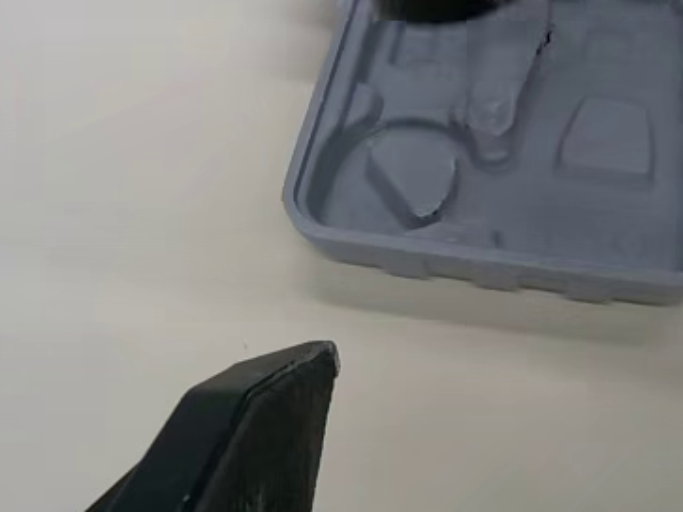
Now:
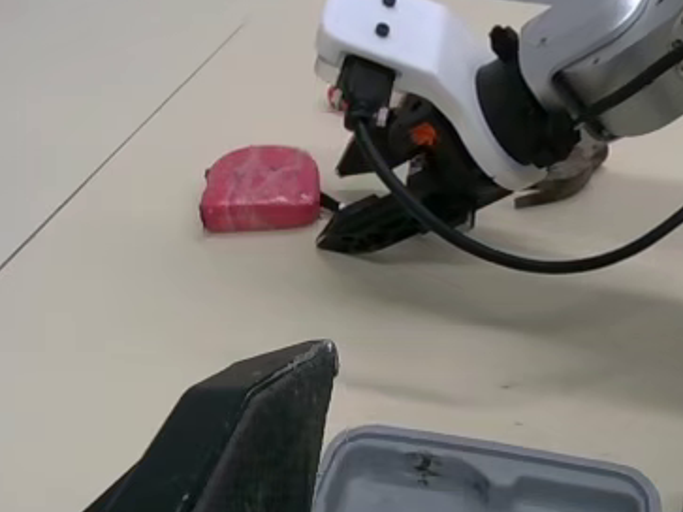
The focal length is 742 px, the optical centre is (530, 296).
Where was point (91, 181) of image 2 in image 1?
out of view
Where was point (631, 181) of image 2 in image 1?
out of view
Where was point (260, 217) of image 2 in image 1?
out of view
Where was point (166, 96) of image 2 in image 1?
out of view
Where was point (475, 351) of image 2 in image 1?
out of view
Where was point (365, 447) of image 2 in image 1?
out of view
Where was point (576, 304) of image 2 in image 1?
out of view
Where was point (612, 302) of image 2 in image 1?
out of view
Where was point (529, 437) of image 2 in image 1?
out of view
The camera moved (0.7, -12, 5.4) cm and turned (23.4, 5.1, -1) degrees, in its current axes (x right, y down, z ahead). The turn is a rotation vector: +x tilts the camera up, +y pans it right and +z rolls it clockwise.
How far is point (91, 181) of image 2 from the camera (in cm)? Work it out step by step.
In image 1: out of view, so can't triangulate
Depth ≈ 41.3 cm
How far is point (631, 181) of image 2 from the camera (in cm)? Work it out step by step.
In image 1: out of view, so can't triangulate
Depth ≈ 44.7 cm
